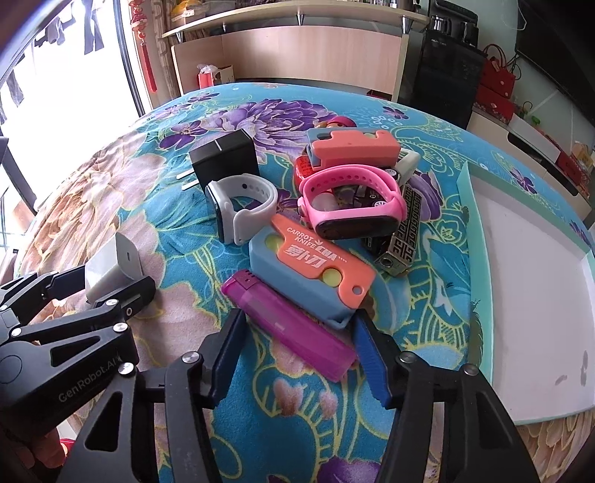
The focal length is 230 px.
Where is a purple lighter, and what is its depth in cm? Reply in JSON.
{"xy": [290, 327], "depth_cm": 10.9}
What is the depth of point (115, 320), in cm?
8.6
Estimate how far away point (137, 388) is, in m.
0.055
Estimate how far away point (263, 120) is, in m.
0.264
